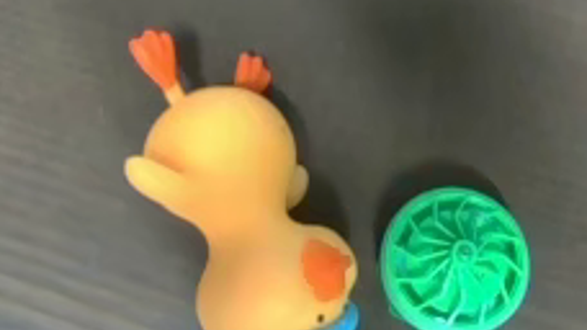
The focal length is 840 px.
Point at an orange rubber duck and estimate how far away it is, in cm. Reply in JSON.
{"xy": [214, 171], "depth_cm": 26.8}
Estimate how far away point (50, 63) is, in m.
0.321
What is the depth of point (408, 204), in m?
0.294
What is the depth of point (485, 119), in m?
0.330
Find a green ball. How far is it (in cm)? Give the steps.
Location: (456, 264)
Edge pixels: (382, 264), (529, 264)
Size in the image = 529 - 382 = 147 px
True size ≈ 5.0 cm
Distance = focal length * true size / size in the image = 840 * 5.0 / 147 = 28.6 cm
